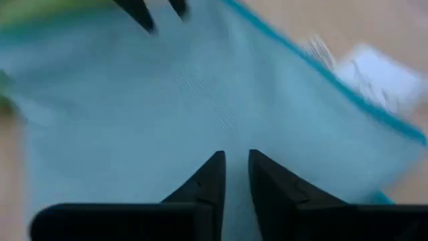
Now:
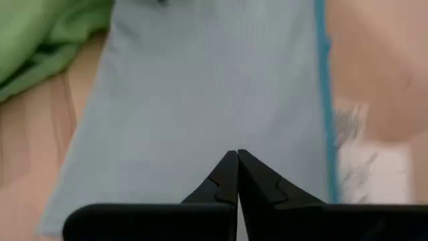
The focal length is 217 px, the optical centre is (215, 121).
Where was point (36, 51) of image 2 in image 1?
out of view
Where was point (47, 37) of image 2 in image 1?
out of view
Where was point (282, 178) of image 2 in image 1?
on the gripper
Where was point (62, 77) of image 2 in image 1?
out of view
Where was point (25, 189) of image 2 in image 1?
out of view
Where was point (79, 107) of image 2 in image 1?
out of view
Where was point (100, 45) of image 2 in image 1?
[15, 123]
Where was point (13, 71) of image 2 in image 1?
out of view
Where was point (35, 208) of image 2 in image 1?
out of view
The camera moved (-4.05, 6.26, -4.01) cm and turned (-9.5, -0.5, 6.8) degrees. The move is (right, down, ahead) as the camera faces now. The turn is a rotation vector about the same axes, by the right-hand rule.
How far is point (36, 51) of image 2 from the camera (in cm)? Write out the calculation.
Same point in image 1: out of view, so can't triangulate
Depth by eye ≈ 19.1 cm
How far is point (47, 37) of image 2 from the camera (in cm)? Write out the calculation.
Same point in image 1: out of view, so can't triangulate
Depth by eye ≈ 18.4 cm
